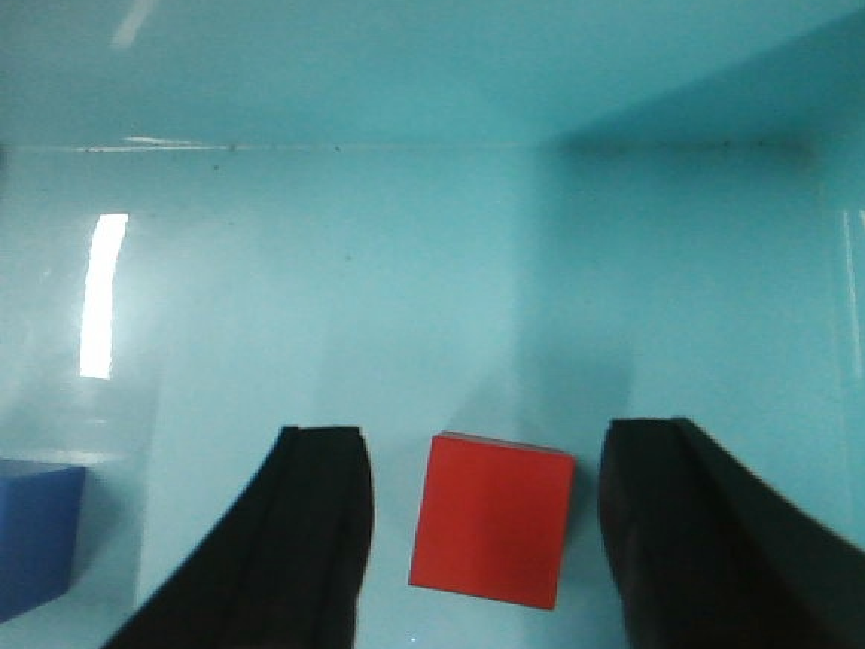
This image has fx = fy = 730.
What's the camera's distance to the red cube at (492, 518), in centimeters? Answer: 16.1 cm
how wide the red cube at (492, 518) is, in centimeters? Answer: 3.2 cm
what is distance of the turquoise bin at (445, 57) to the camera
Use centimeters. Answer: 16.6 cm
